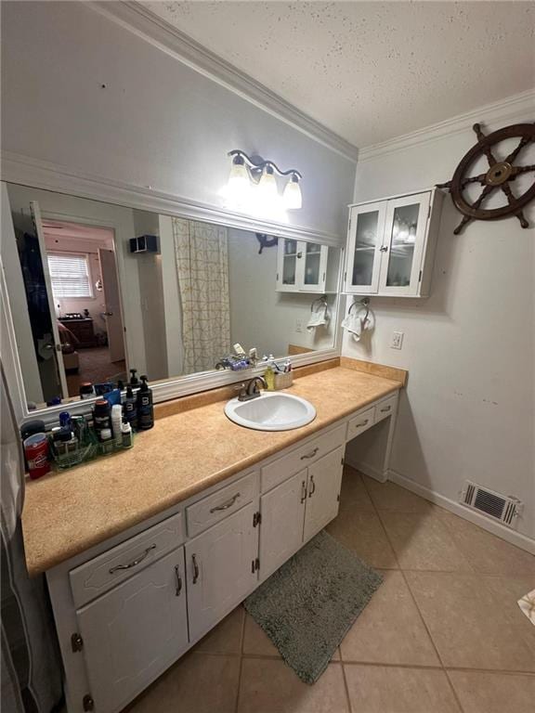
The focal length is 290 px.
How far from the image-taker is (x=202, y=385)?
150 cm

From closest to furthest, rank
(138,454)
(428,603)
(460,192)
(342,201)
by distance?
1. (138,454)
2. (428,603)
3. (460,192)
4. (342,201)

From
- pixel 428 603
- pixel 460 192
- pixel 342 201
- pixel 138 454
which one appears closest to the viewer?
pixel 138 454

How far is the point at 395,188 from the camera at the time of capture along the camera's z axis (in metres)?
1.87

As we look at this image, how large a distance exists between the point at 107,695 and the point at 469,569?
5.56 ft

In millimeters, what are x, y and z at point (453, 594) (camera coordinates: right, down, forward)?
(907, 1161, 1398)

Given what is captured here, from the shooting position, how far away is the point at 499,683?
1076mm

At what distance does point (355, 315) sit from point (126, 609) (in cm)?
196

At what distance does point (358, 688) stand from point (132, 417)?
52.4 inches

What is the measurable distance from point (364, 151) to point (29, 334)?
2204 millimetres

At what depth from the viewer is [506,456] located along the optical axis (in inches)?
64.4

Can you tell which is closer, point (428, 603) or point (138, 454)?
point (138, 454)

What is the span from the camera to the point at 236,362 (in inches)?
63.2

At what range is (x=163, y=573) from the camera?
35.7 inches

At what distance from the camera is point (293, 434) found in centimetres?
121

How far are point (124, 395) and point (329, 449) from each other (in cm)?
100

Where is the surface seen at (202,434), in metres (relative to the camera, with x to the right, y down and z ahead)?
(-0.28, 0.33, 1.21)

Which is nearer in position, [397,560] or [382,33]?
[382,33]

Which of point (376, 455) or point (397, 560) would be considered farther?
point (376, 455)

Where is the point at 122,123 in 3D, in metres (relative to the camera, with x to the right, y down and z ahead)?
(-0.53, -0.86, 1.06)

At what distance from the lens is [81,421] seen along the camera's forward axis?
3.40 ft

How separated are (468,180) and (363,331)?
3.41 ft

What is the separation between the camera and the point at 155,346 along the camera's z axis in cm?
135
